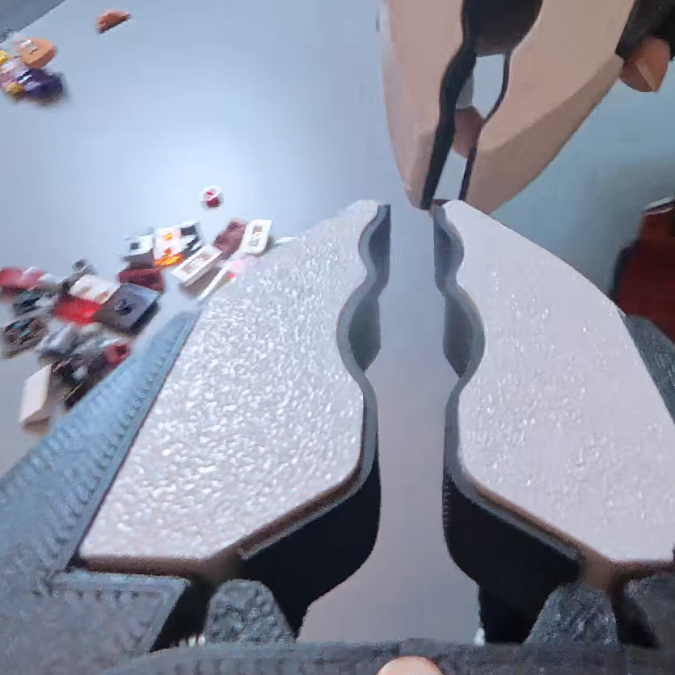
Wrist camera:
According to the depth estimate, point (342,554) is 3 inches from the camera.
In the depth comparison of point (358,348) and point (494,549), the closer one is point (494,549).
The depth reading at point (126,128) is 12 inches.
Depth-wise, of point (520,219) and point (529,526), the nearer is point (529,526).
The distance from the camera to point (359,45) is 13 inches.
